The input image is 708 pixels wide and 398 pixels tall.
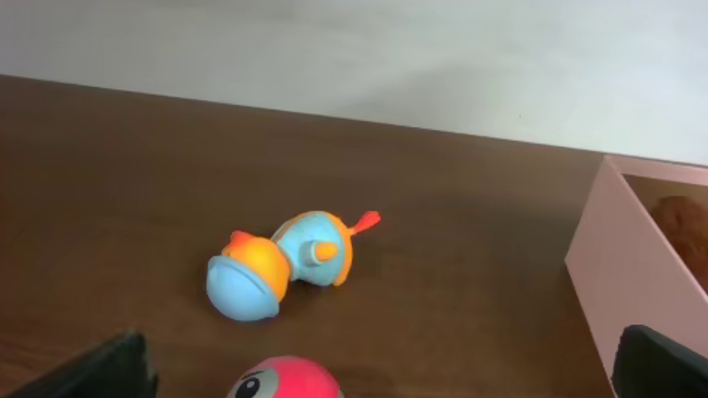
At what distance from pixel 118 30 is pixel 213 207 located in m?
0.32

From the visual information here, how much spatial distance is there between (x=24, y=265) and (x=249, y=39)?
1.162ft

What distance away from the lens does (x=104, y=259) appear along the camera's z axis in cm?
37.3

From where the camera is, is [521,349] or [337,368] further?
[521,349]

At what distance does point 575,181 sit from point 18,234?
529mm

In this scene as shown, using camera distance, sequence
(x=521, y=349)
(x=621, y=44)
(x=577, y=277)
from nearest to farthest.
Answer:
(x=521, y=349), (x=577, y=277), (x=621, y=44)

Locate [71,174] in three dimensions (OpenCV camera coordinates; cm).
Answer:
(-26.2, -2.4, 46.8)

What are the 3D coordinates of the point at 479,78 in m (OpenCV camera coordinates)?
(0.155, -0.148, 0.583)

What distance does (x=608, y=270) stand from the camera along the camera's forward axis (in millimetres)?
323

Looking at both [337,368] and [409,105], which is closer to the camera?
[337,368]

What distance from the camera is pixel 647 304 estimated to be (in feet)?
0.89

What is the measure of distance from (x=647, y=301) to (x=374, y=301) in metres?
0.18

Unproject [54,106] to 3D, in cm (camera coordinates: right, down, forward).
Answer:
(-35.1, -10.9, 59.0)

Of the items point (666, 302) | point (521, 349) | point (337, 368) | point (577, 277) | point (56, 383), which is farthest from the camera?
point (577, 277)

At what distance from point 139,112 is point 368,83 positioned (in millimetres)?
278

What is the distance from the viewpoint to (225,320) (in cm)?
32.9

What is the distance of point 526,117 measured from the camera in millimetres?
600

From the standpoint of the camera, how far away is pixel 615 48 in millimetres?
542

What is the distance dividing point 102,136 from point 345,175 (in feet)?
0.87

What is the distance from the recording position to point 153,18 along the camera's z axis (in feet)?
1.97

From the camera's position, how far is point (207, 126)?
22.81 inches

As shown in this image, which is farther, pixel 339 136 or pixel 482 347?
pixel 339 136

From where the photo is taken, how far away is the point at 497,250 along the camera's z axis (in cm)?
41.4
